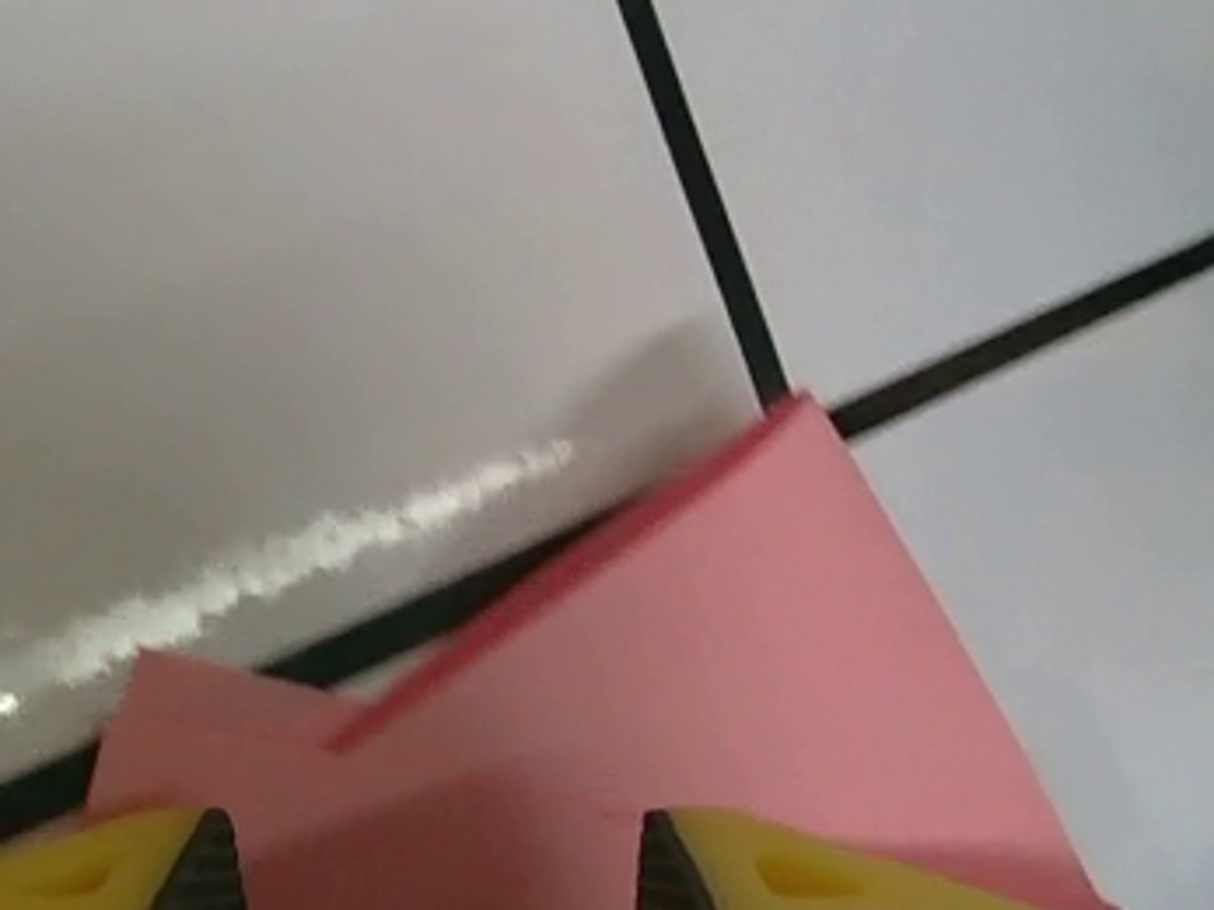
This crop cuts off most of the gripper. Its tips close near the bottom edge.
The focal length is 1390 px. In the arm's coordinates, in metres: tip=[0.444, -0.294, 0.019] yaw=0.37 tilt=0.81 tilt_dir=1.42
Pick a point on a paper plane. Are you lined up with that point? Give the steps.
Paper plane: pixel (701, 691)
Where the gripper would land, going straight down: (397, 859)
Error right in the image ≈ 0.028 m
Error up in the image ≈ 0.012 m
Image right, in the arm's axes = (cos(yaw), sin(yaw)) = (cos(0.37), sin(0.37)) = (0.932, 0.362)
Image up, in the arm's axes = (-sin(yaw), cos(yaw)) = (-0.362, 0.932)
Move = error right * image right + error up * image up = 0.028 * (0.932, 0.362) + 0.012 * (-0.362, 0.932) = (0.022, 0.021) m
Target = tip + move = (0.444, -0.294) + (0.022, 0.021) = (0.466, -0.273) m
Length of the move = sqrt(0.022^2 + 0.021^2) = 0.030 m
Lined up (within 0.02 m)? 0.030 >= 0.02, so no
